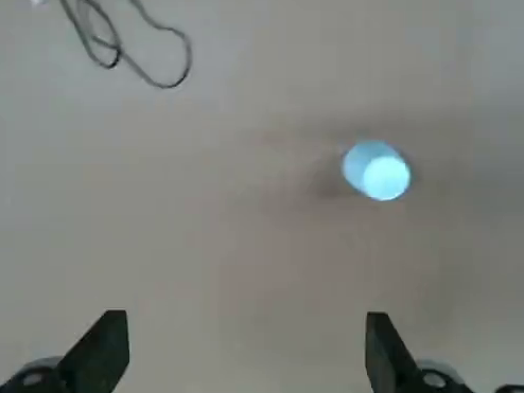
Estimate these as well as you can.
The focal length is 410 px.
Query: For the blue IKEA cup at (376, 171), what's the left/right correction for the gripper (inches)?
Result: 5.1 in right.
Query: Robot self-check: advance 30 in in gripper direction; still short of the blue IKEA cup at (376, 171)?
Result: No.
Query: End effector frame, image vertical: up or down toward the blue IKEA cup at (376, 171)?
Result: Up.
